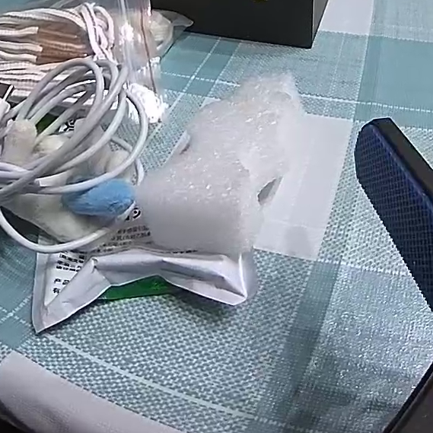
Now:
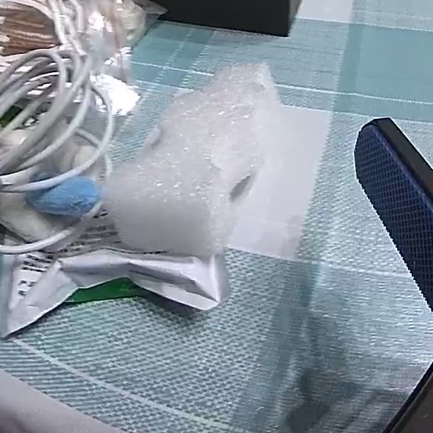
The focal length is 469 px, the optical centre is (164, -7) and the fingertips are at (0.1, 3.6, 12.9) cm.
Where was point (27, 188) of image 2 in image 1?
[64, 190]
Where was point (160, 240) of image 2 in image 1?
[190, 240]
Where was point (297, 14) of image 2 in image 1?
[319, 26]
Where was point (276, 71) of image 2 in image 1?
[300, 82]
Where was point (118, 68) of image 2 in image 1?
[148, 77]
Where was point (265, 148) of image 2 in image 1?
[289, 154]
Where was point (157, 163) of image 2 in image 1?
[188, 167]
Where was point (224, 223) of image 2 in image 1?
[252, 223]
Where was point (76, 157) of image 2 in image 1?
[111, 162]
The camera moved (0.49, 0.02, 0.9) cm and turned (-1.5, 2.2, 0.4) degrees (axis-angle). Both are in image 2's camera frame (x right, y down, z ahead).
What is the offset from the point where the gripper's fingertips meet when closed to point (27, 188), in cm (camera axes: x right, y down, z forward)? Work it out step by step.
In image 1: (64, 190)
Lens distortion: too large to triangulate
Depth ≈ 13.0 cm
Right of the camera ≈ -4.2 cm
Down from the camera ≈ 6.0 cm
Offset = (right, down, depth) − fingertips = (-4.2, 6.0, 13.0) − (0.1, 3.6, 12.9) = (-4.3, 2.4, 0.1) cm
Between the fingers? no
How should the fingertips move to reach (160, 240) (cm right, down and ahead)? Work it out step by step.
In image 1: (190, 240)
Lens distortion: noticeable, but triangulation still works here
Corrected for the turn = (190, 240) rotated by (1.5, -2.2, -0.4) degrees = (173, 224)
Disparity in y = 224 − 240 = -16 px
Pixels from centre = 224 − (-7) = 231 px
Depth = (focal length × move down − pixels from centre × move ahead) ÷ disparity = (469 × 0.02 − 231 × 0.9) ÷ (-16) = (9.38 − 207.9) ÷ (-16) = -198.52 ÷ (-16) = 12.4 cm
Right of the camera ≈ -0.1 cm
Down from the camera ≈ 7.3 cm
Offset = (right, down, depth) − fingertips = (-0.1, 7.3, 12.4) − (0.1, 3.6, 12.9) = (-0.2, 3.7, -0.5) cm
Between the fingers? no
